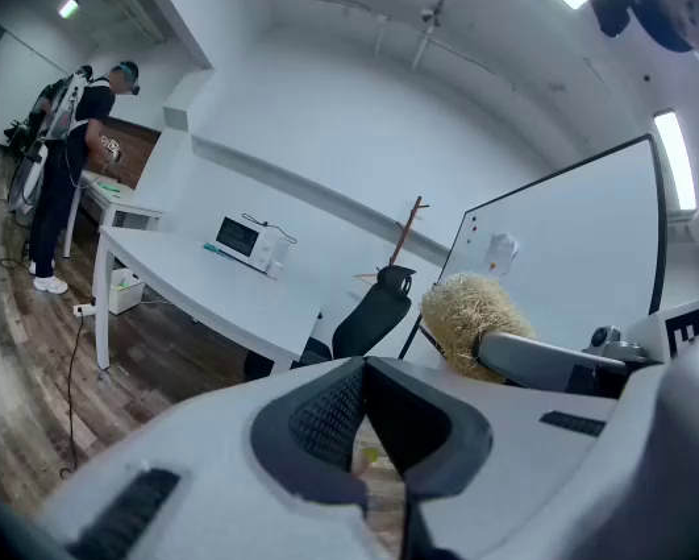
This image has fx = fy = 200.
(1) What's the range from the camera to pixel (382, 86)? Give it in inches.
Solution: 50.8 inches
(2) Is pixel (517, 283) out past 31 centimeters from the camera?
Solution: yes
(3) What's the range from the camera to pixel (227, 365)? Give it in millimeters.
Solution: 1323 millimeters
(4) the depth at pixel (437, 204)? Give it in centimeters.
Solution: 144.6 centimeters
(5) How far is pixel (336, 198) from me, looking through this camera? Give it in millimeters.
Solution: 1546 millimeters
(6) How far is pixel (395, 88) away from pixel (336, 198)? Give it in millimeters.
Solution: 1190 millimeters
